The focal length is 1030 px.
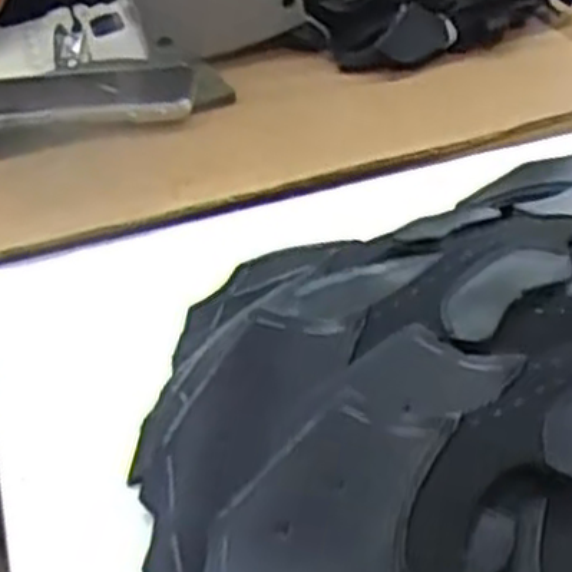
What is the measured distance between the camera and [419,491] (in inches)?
16.00

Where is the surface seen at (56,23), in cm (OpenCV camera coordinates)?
(-21.2, -24.4, 97.0)

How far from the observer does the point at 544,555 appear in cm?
39.3

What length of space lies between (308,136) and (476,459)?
0.342 metres

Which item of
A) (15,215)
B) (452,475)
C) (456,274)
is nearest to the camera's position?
(452,475)

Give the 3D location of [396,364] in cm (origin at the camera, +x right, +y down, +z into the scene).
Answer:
(4.6, 3.2, 43.5)

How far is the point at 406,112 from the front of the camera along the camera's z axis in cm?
72.8

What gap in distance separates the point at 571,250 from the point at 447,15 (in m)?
0.375

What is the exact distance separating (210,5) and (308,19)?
81 mm

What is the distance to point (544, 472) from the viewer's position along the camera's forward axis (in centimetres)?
40.4

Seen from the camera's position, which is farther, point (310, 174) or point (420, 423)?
point (310, 174)

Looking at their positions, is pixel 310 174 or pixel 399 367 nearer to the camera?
pixel 399 367

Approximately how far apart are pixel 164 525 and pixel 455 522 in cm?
12.2

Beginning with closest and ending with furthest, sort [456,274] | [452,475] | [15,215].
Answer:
[452,475], [456,274], [15,215]

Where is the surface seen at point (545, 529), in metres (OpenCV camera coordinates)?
(0.099, 0.092, 0.399)

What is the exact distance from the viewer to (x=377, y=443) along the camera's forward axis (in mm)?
419

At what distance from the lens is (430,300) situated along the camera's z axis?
0.455 meters

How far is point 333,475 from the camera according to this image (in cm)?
41.8

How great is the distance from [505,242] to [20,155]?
378 mm

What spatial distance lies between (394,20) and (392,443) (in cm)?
48.5

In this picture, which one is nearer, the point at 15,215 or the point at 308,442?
the point at 308,442

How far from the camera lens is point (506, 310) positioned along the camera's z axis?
44.5 cm

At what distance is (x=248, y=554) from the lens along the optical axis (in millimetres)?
420
